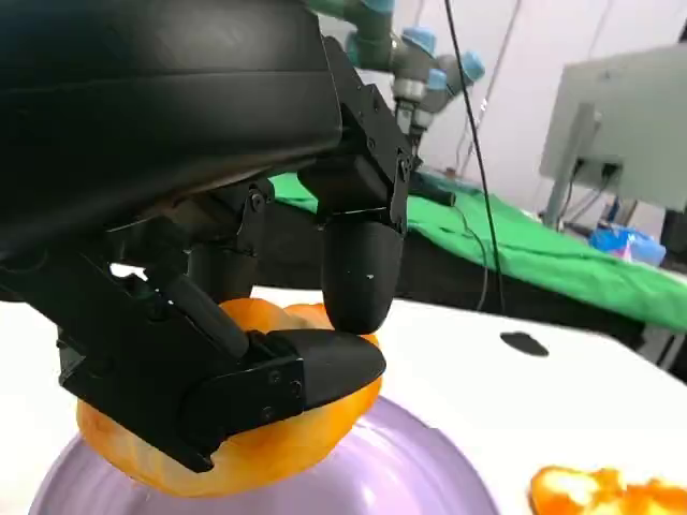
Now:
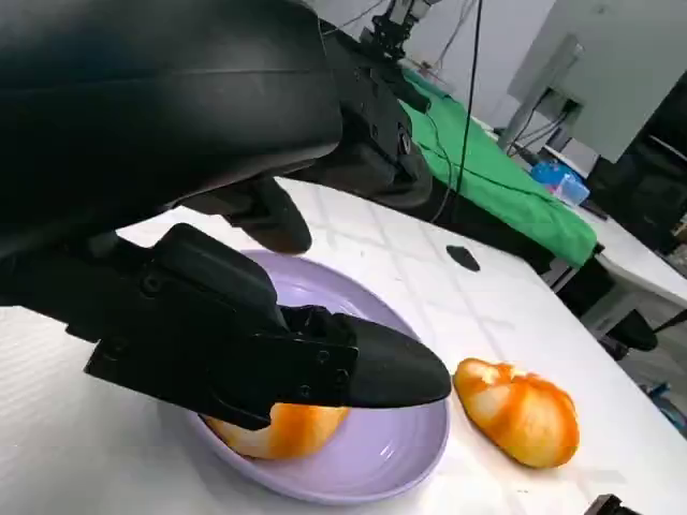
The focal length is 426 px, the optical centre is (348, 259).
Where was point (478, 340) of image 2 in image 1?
[561, 444]
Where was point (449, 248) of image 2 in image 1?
[503, 335]
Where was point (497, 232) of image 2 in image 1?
[561, 308]
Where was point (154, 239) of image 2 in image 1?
hidden
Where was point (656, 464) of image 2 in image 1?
out of view
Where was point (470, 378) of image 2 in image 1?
[552, 496]
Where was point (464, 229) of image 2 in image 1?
[520, 312]
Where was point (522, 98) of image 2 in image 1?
[554, 174]
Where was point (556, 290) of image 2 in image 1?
[665, 366]
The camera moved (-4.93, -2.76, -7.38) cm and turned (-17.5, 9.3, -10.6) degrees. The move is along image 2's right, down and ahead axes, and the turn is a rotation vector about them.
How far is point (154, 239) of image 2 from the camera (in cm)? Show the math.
Match in image 1: hidden, so can't triangulate
Estimated depth ≈ 32.7 cm
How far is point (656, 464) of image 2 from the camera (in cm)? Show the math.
Match in image 1: out of view, so can't triangulate
Estimated depth ≈ 41.7 cm
